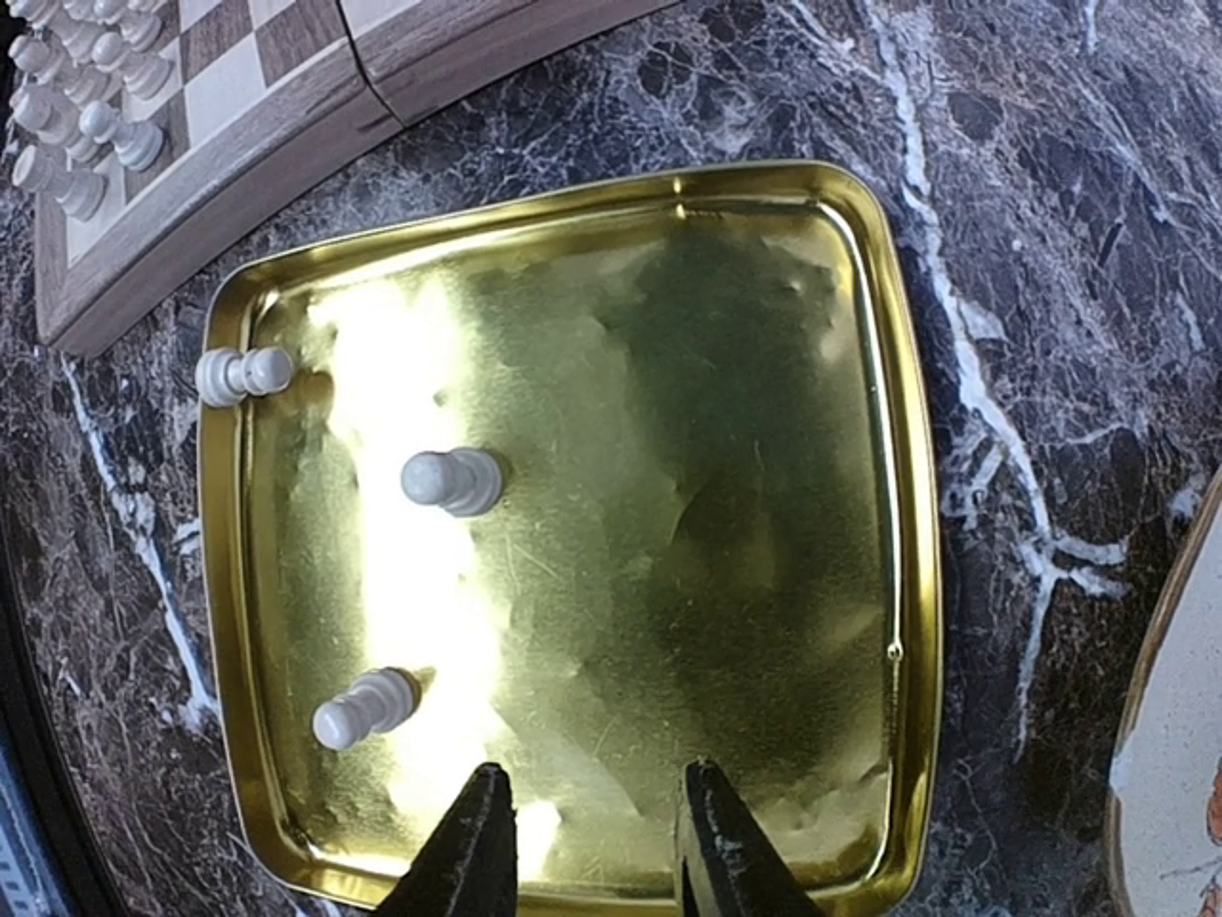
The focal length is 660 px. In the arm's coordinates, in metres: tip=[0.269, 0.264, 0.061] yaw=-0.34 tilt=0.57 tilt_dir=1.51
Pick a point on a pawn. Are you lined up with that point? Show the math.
Pawn: at (138, 142)
Where the gripper would land: (633, 710)
Error right in the picture ≈ -0.143 m
Error up in the picture ≈ 0.153 m
Picture right, in the arm's axes = (cos(yaw), sin(yaw)) = (cos(-0.34), sin(-0.34)) = (0.943, -0.333)
Picture up, in the arm's axes = (-sin(yaw), cos(yaw)) = (0.333, 0.943)
Move = error right * picture right + error up * picture up = -0.143 * (0.943, -0.333) + 0.153 * (0.333, 0.943) = (-0.084, 0.192) m
New position = tip + move = (0.269, 0.264) + (-0.084, 0.192) = (0.185, 0.456) m
Distance to move = sqrt((-0.084)^2 + 0.192^2) = 0.210 m
Lined up (within 0.02 m)? 0.210 >= 0.02, so no
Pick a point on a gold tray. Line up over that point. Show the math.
Gold tray: at (697, 574)
Where the gripper would land: (633, 710)
Error right in the picture ≈ 0.013 m
Error up in the picture ≈ 0.031 m
Picture right, in the arm's axes = (cos(yaw), sin(yaw)) = (cos(-0.34), sin(-0.34)) = (0.943, -0.333)
Picture up, in the arm's axes = (-sin(yaw), cos(yaw)) = (0.333, 0.943)
Move = error right * picture right + error up * picture up = 0.013 * (0.943, -0.333) + 0.031 * (0.333, 0.943) = (0.023, 0.025) m
New position = tip + move = (0.269, 0.264) + (0.023, 0.025) = (0.292, 0.289) m
Distance to move = sqrt(0.023^2 + 0.025^2) = 0.034 m
Lined up before moving (within 0.02 m)? 0.034 >= 0.02, so no
